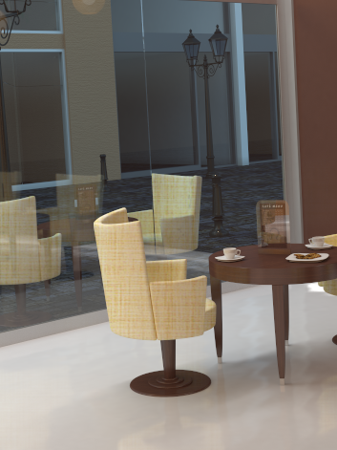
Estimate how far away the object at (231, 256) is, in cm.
510.4
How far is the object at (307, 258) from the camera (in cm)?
498.1
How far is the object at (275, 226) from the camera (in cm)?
521.1
